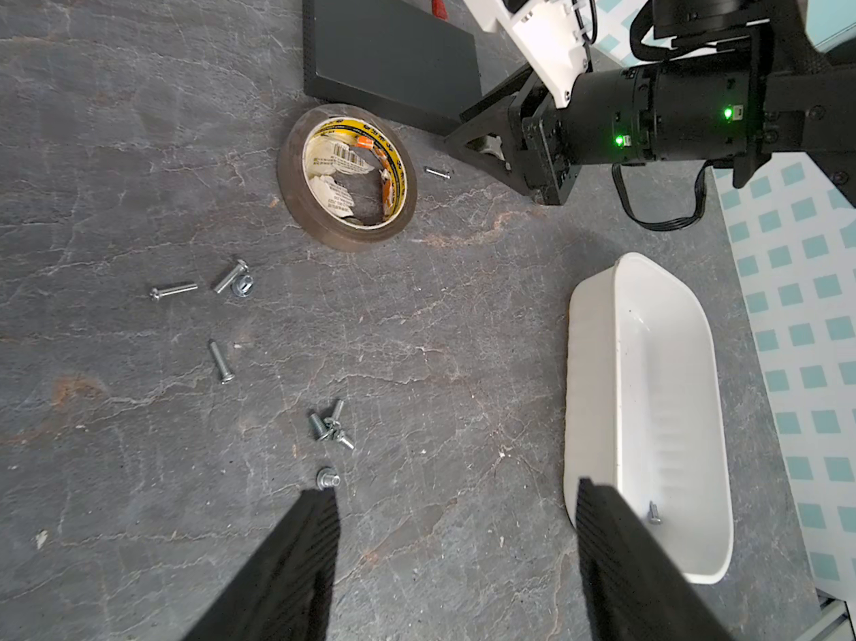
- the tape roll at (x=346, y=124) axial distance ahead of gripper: 28 cm.
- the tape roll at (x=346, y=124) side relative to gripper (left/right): Left.
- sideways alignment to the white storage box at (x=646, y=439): 20 cm to the right.
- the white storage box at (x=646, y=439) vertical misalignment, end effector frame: 27 cm down.
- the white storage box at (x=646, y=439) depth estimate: 46 cm.
